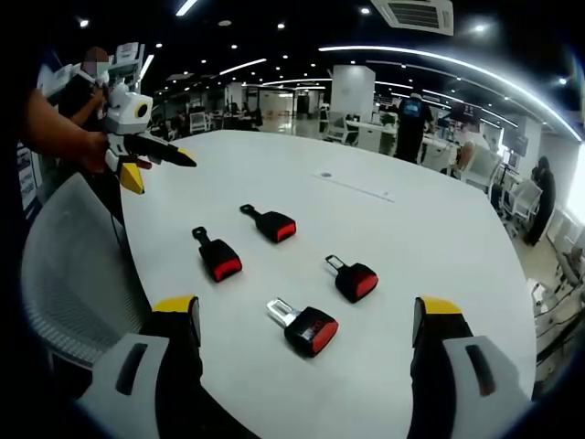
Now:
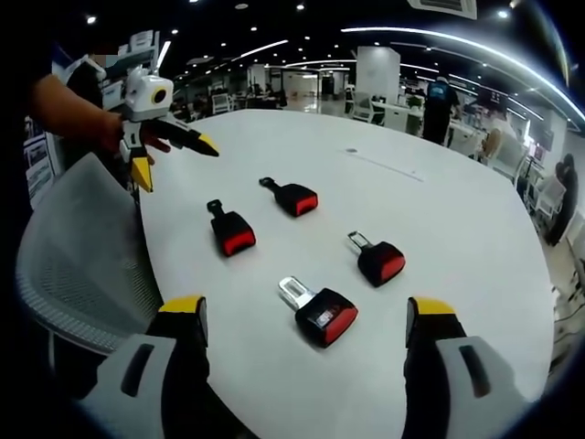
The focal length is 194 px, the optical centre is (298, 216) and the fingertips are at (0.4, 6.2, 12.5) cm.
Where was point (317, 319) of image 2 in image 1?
[303, 333]
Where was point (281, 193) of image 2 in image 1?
[261, 220]
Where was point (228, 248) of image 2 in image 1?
[217, 274]
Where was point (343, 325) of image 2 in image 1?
[326, 337]
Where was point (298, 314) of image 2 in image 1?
[286, 330]
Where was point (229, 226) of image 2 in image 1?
[217, 253]
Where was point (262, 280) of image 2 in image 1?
[251, 302]
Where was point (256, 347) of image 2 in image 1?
[250, 360]
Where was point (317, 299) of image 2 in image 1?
[302, 316]
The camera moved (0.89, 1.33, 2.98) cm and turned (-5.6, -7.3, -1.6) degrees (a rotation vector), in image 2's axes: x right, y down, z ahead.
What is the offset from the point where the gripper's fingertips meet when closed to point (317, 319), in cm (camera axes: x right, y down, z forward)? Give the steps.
Same point in image 1: (303, 333)
Lens distortion: too large to triangulate
Depth ≈ 16.5 cm
Right of the camera ≈ 1.8 cm
Down from the camera ≈ 9.8 cm
From the fingertips = (right, down, depth) − fingertips = (1.8, 9.8, 16.5) − (0.4, 6.2, 12.5) = (1.4, 3.6, 4.0) cm
Is that point where the fingertips would close? no
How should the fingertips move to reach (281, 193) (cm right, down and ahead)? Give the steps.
Same point in image 1: (261, 220)
Lens distortion: small
Corrected for the turn = (261, 220) rotated by (5.6, 7.3, 1.6) degrees = (286, 200)
Parallax in y = 200 − 193 = 7 px, too small to triangulate
Depth ≈ 35.3 cm
Right of the camera = (x − centre x) × depth ÷ focal length = (281 − 298) × 35.3 ÷ 194 = -3.1 cm
Down from the camera = (y − centre y) × depth ÷ focal length = (193 − 216) × 35.3 ÷ 194 = -4.2 cm
From the fingertips = (right, down, depth) − fingertips = (-3.1, -4.2, 35.3) − (0.4, 6.2, 12.5) = (-3.5, -10.4, 22.8) cm
Is that point where the fingertips would close? no
